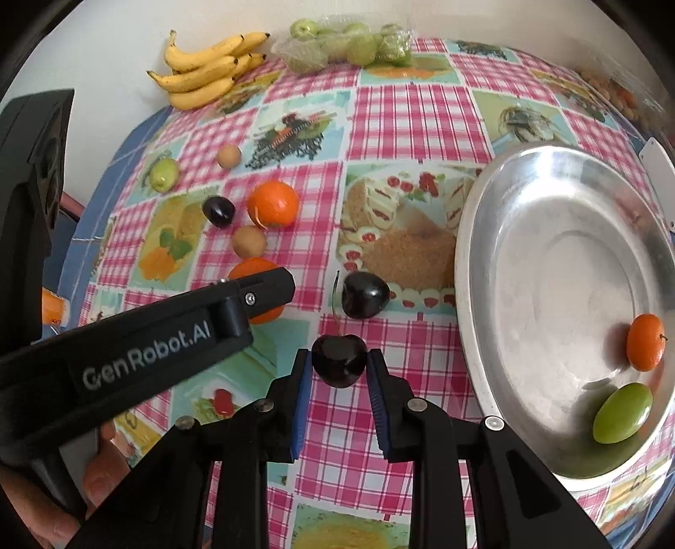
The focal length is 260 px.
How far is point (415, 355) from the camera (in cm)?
13.7
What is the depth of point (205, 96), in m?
0.299
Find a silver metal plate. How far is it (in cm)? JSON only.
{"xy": [548, 262], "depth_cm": 12.7}
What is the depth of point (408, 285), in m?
0.150
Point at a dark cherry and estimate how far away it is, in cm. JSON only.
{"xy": [339, 360], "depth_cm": 11.2}
